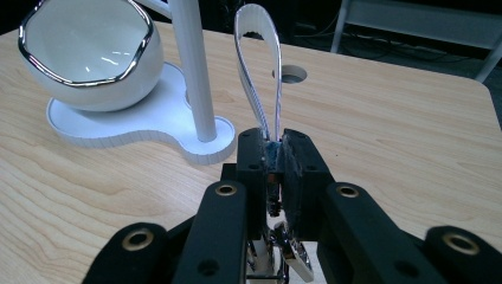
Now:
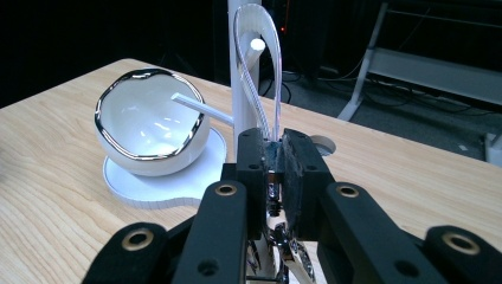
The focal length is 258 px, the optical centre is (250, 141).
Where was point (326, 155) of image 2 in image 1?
[296, 82]
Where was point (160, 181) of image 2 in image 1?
[112, 118]
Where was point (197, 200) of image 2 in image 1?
[154, 133]
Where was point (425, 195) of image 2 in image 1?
[400, 111]
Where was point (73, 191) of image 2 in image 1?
[14, 138]
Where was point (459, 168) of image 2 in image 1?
[435, 84]
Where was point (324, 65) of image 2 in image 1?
[302, 21]
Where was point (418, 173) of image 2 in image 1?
[393, 91]
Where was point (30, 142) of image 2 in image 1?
out of view
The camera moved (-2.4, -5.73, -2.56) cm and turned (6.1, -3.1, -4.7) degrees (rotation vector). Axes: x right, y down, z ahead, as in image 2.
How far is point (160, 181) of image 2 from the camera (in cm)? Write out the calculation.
In image 1: (112, 118)
Lens distortion: small
With the camera's turn undone = (112, 118) rotated by (-6.1, 3.1, 4.7) degrees = (131, 135)
Shift in y = 135 - 181 = -46 px
Pixels from centre = 135 - 141 = -6 px
Depth = (focal length × move down - pixels from centre × move ahead) / shift = (258 × (-5.73) - (-6) × (-2.56)) / (-46) = (-1478.34 - 15.36) / (-46) = -1493.7 / (-46) = 32.5 cm
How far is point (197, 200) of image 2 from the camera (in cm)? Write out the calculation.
In image 1: (154, 133)
Lens distortion: small
With the camera's turn undone = (154, 133) rotated by (-6.1, 3.1, 4.7) degrees = (169, 153)
Shift in y = 153 - 200 = -47 px
Pixels from centre = 153 - 141 = 12 px
Depth = (focal length × move down - pixels from centre × move ahead) / shift = (258 × (-5.73) - 12 × (-2.56)) / (-47) = (-1478.34 - (-30.72)) / (-47) = -1447.62 / (-47) = 30.8 cm
